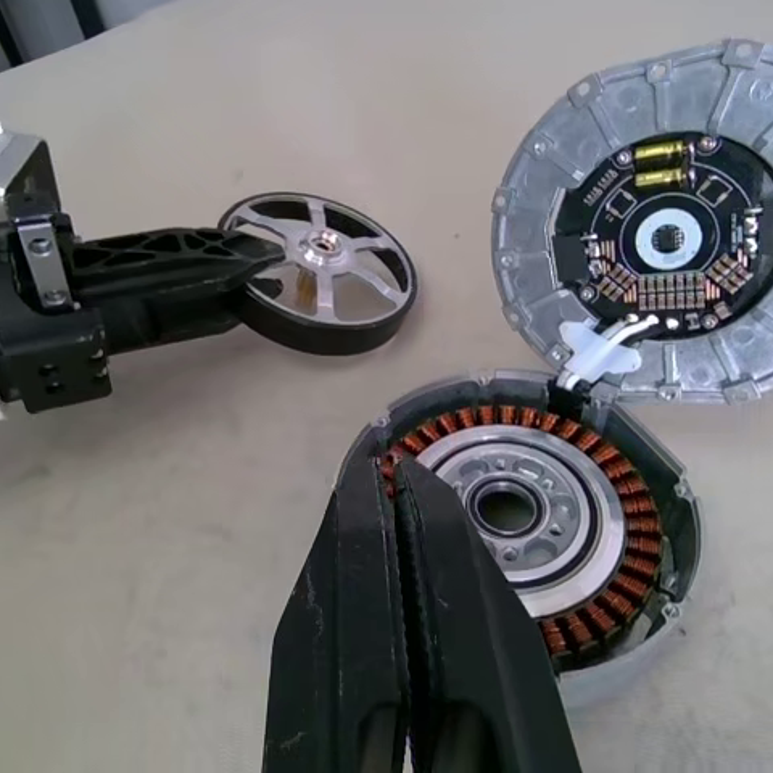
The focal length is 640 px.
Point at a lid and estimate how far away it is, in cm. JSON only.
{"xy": [667, 208], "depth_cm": 15.9}
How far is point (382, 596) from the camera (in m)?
0.067
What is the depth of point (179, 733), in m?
0.161
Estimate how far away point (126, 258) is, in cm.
19.8
